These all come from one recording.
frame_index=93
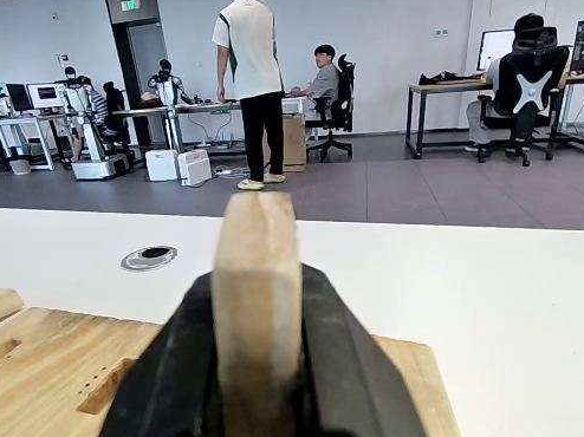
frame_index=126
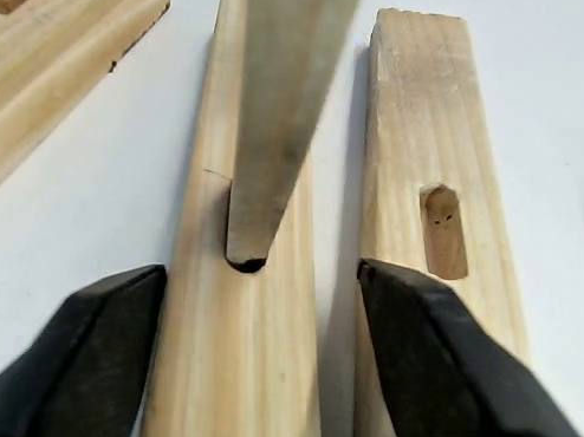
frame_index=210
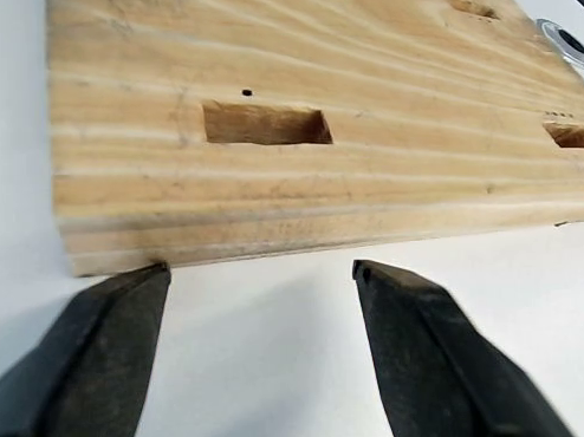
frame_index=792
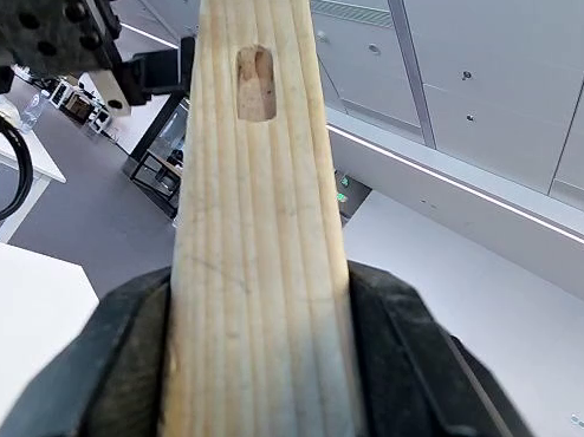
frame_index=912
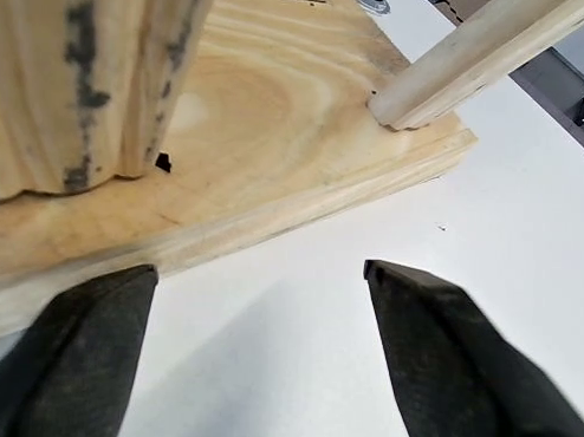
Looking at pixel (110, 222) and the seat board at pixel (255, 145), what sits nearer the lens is pixel (110, 222).
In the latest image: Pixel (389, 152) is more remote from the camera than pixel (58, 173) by 8.2 cm.
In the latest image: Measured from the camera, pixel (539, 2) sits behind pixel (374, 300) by 2.3 cm.
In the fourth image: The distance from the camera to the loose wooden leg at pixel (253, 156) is 10.0 cm.
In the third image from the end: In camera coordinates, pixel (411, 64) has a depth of 14.9 cm.
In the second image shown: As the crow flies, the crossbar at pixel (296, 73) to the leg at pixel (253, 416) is 7.0 cm.
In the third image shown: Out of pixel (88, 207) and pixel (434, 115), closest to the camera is pixel (88, 207).
